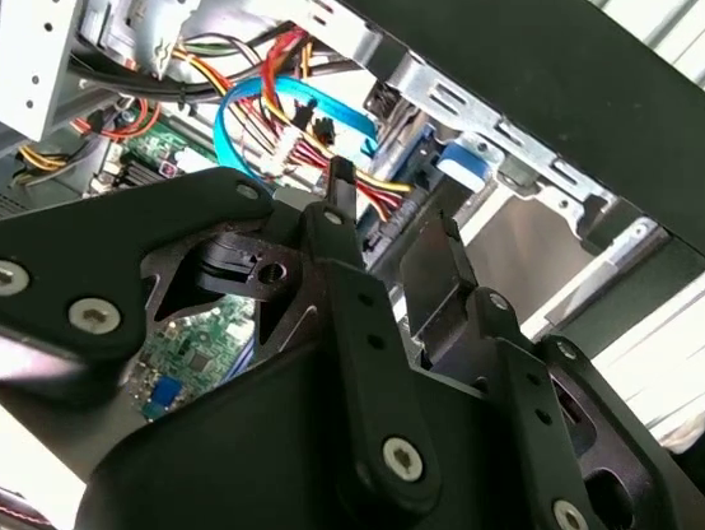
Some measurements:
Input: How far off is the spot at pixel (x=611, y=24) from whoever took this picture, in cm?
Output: 13.2 cm
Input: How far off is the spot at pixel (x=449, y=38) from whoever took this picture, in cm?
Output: 13.9 cm
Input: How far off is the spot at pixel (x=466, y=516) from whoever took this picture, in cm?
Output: 7.1 cm
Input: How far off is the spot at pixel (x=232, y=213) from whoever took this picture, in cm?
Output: 9.9 cm
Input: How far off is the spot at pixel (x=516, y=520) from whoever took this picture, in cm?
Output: 7.1 cm
